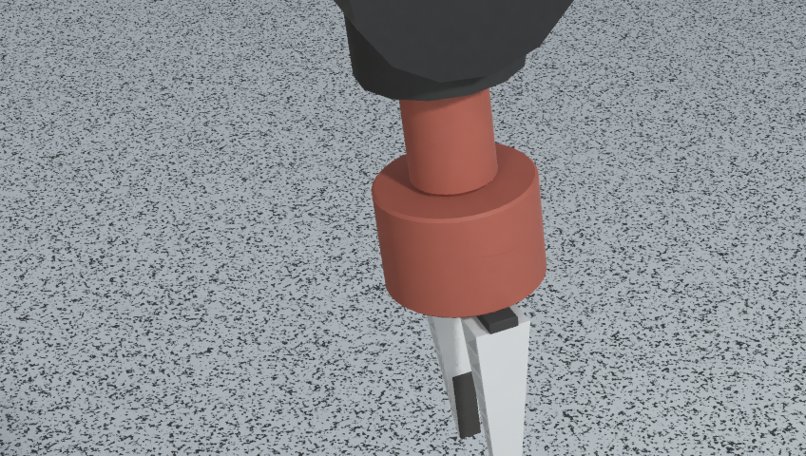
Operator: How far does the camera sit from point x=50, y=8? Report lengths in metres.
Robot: About 3.75 m.
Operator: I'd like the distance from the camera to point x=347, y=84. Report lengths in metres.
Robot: About 3.33 m.
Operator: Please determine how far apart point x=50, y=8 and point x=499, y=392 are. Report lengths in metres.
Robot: About 3.16 m.
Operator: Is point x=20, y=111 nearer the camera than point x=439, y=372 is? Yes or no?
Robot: No.
